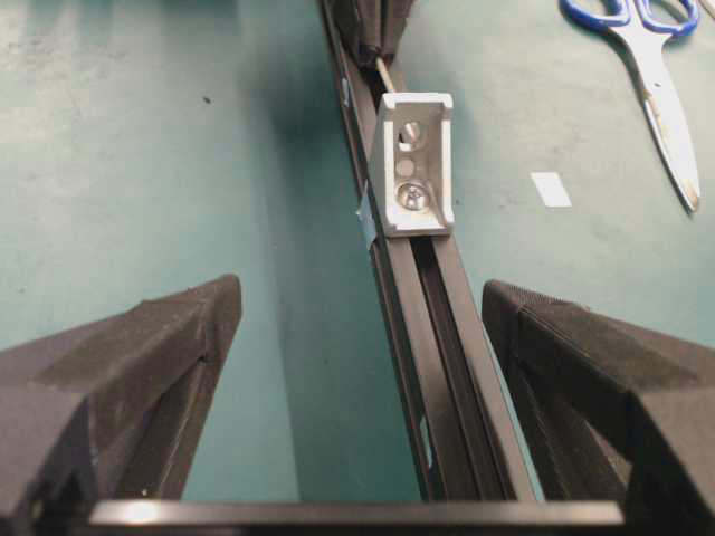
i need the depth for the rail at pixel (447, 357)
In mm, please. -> I'd say 173 mm.
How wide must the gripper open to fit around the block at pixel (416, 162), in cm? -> It's about 2.3 cm across.
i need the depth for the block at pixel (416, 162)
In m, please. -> I'd say 0.200 m.
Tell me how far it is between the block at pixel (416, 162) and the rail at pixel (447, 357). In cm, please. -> Roughly 5.8 cm in a straight line.
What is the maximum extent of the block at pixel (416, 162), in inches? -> Somewhere around 1.5 in.
